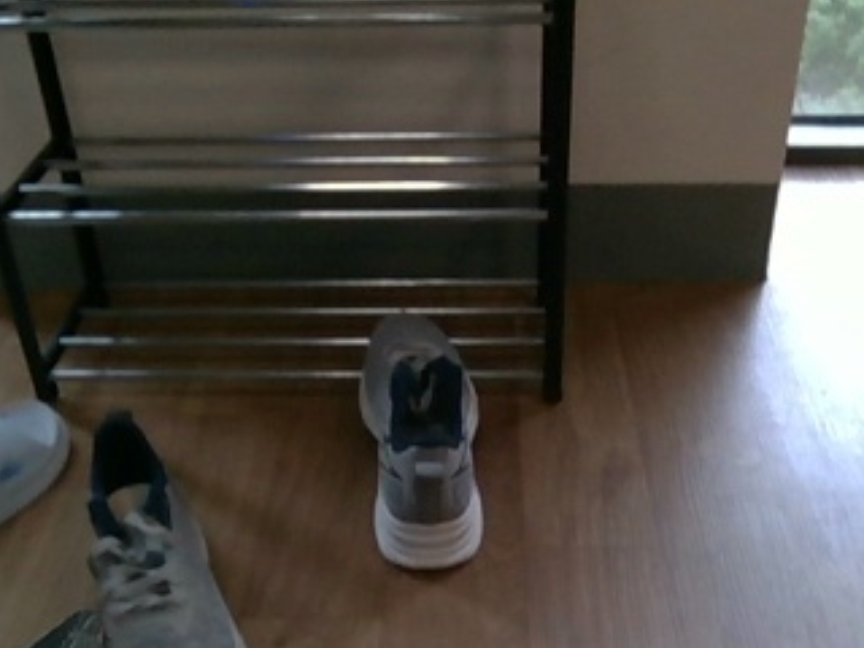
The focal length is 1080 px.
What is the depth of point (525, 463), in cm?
98.0
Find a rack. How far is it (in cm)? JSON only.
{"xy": [17, 4], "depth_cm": 103.8}
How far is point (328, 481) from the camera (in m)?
0.959
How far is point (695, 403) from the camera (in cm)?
105.3
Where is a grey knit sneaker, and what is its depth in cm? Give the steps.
Pixel: (419, 395)
Edge pixels: (378, 443), (470, 439)
Apparent size = √((470 − 378)² + (443 − 439)²) = 92 px
True size ≈ 7.4 cm
Distance from the camera = focal length × true size / apparent size = 1080 × 7.4 / 92 = 86.9 cm
